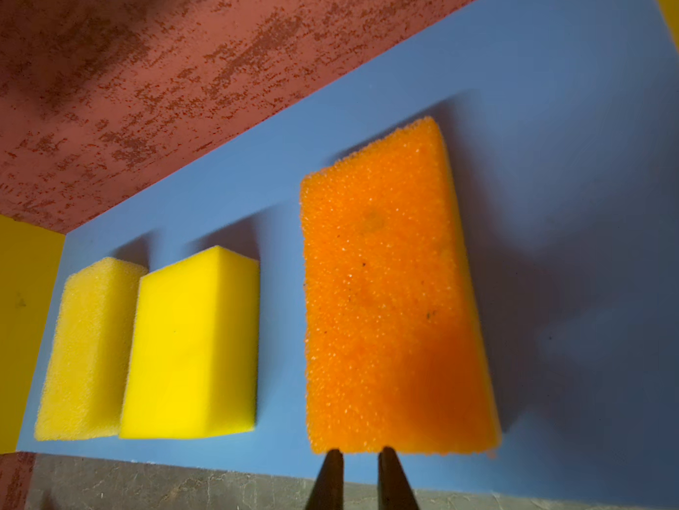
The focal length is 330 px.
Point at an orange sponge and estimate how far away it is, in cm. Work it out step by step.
Position in the image: (389, 300)
Edge pixels: (351, 154), (408, 453)
Span in pixels = sqrt((408 - 351)^2 + (453 - 154)^2) = 304 px
True span: about 11.5 cm
Depth = focal length * true span / span in pixels = 330 * 11.5 / 304 = 12.5 cm
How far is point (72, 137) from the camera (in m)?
0.390
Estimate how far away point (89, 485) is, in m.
0.474
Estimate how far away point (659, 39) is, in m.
0.117
